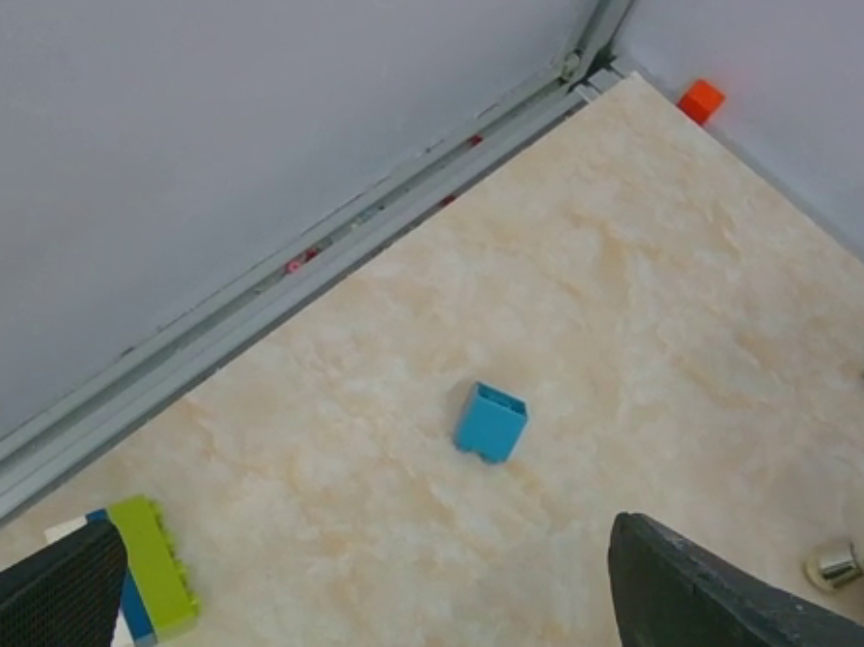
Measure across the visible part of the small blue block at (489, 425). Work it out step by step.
Actual size ≈ 3.7 cm
Endpoints: (477, 454), (503, 394)
Apparent size = √((503 - 477)² + (454 - 394)²) = 65 px
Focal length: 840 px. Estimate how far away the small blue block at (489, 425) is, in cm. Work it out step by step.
Distance from the camera = focal length · actual size / apparent size = 840 · 3.7 / 65 = 47.8 cm
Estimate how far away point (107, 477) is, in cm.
42.9
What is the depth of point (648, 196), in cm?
58.3
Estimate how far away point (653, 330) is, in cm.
53.5
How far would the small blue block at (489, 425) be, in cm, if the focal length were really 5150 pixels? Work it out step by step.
Distance from the camera = focal length · actual size / apparent size = 5150 · 3.7 / 65 = 293.2 cm
